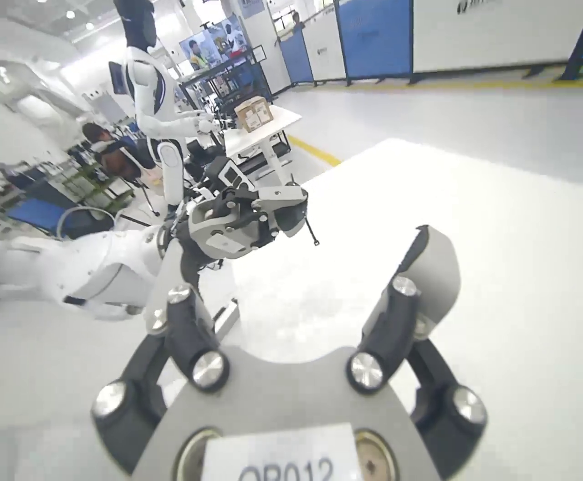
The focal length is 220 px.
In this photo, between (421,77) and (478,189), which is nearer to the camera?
(478,189)

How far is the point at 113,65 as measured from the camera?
117.9cm

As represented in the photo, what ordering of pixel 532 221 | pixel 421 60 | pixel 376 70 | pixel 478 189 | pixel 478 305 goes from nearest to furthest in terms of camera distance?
pixel 478 305 → pixel 532 221 → pixel 478 189 → pixel 421 60 → pixel 376 70

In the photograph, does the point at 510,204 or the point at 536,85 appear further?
the point at 536,85

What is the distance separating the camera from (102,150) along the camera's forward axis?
6.761 ft

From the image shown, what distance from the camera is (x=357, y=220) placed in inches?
17.00

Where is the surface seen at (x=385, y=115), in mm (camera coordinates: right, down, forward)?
(947, -1199, 2141)

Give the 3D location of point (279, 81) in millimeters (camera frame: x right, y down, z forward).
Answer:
(-346, -3482, 4785)

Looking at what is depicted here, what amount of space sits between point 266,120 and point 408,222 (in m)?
1.480

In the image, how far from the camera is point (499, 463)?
0.174m

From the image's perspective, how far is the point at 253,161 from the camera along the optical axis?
2482 millimetres

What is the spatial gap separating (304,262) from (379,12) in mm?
3336

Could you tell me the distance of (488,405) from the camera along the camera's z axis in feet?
0.657

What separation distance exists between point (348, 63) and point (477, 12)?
1783 mm

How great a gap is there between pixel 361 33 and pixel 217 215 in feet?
12.006

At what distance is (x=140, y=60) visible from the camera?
115.2cm

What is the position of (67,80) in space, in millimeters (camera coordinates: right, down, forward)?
(-4553, -2979, 4013)

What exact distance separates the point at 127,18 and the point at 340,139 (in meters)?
1.760

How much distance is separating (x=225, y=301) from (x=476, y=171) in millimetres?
1310

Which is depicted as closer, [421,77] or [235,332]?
[235,332]

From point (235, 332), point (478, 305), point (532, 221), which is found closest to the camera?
point (478, 305)

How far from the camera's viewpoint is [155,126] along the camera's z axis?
3.880 feet

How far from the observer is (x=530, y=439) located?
176mm
